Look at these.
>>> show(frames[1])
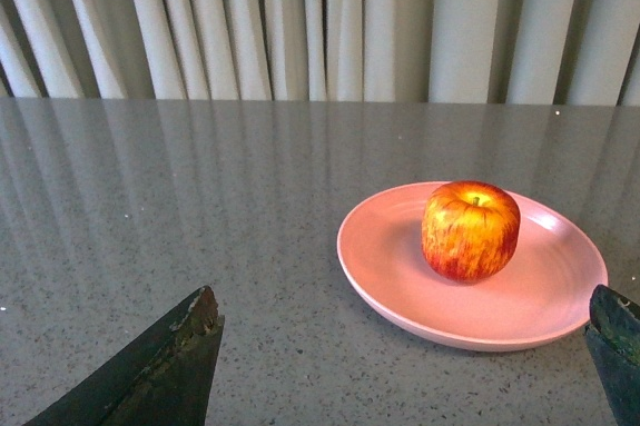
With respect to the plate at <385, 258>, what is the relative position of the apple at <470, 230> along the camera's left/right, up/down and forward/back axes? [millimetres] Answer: right 51 millimeters; up 26 millimeters; back 58 millimeters
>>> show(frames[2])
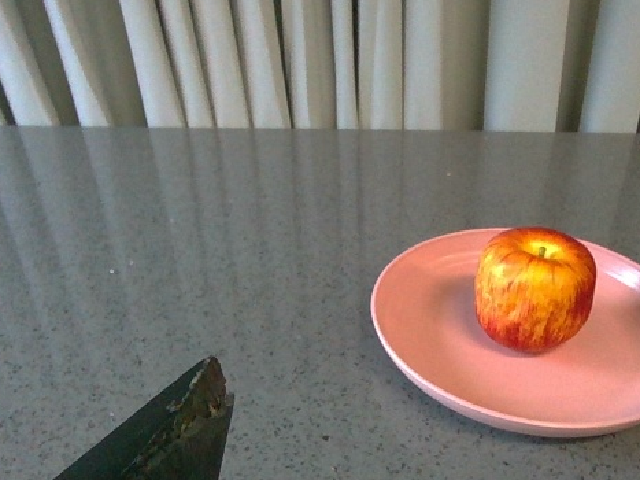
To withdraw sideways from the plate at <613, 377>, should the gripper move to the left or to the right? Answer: left
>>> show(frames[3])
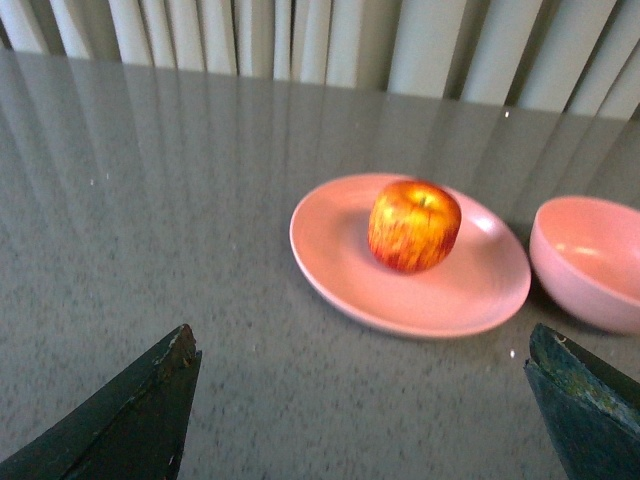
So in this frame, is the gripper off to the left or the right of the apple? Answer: left
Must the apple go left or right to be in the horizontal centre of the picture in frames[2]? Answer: left
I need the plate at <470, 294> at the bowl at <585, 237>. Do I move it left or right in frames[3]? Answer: right
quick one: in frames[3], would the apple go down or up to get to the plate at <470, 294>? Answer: down
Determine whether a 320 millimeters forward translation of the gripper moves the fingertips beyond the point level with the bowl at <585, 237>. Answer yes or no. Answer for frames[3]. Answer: yes
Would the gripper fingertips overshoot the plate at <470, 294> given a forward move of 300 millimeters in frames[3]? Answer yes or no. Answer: yes
